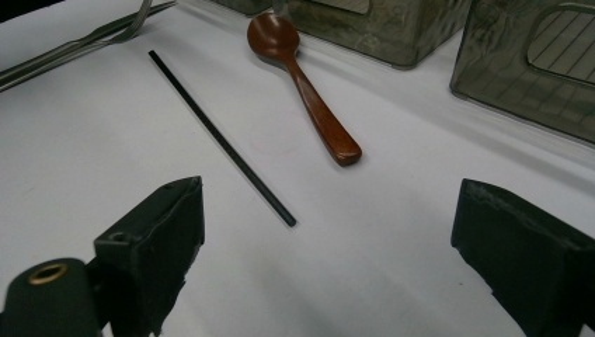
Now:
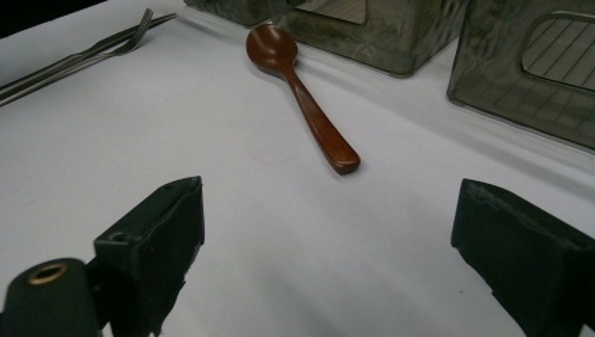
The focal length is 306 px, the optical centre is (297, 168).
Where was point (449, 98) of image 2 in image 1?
[452, 91]
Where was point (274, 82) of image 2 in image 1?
[275, 72]
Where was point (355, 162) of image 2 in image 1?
[357, 153]
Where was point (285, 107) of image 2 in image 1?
[286, 97]
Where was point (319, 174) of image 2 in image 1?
[320, 166]
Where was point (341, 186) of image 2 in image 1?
[342, 177]
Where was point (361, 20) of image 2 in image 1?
[364, 10]
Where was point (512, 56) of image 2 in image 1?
[517, 49]
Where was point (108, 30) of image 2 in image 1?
[107, 16]
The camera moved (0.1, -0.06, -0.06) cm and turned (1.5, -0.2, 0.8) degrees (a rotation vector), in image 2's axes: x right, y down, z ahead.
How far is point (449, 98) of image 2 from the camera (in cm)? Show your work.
In image 1: (452, 91)
Lens distortion: small
With the camera's turn undone = (452, 91) rotated by (-1.5, 0.2, -0.8) degrees = (451, 97)
Parallax in x = 451 - 449 = 2 px, too small to triangulate
Estimated depth ~ 19.6 cm
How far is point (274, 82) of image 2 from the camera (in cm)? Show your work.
In image 1: (275, 72)
Lens distortion: small
With the camera's turn undone = (275, 72) rotated by (-1.5, 0.2, -0.8) degrees = (275, 81)
Parallax in x = 275 - 274 = 1 px, too small to triangulate
Estimated depth ~ 24.3 cm
